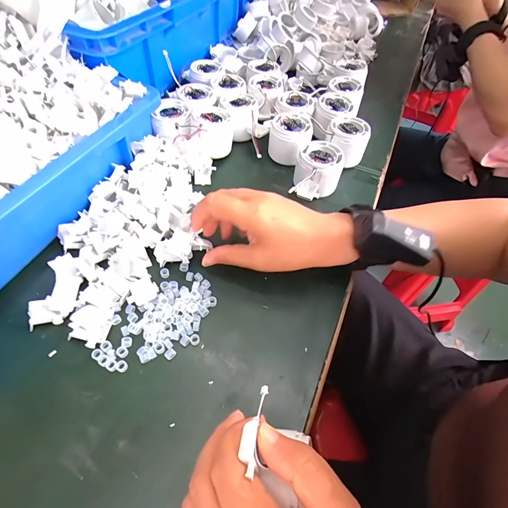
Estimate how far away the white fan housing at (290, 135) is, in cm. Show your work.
Edges: (290, 111), (290, 166)
Real size: about 7.7 cm
Size in pixels = 166 - 111 = 55 px
Focal length: about 300 px
Depth = focal length * real size / size in pixels = 300 * 7.7 / 55 = 42.0 cm
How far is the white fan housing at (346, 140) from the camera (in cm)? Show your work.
Edges: (349, 117), (349, 168)
Real size: about 7.3 cm
Size in pixels = 168 - 117 = 51 px
Depth = focal length * real size / size in pixels = 300 * 7.3 / 51 = 42.9 cm
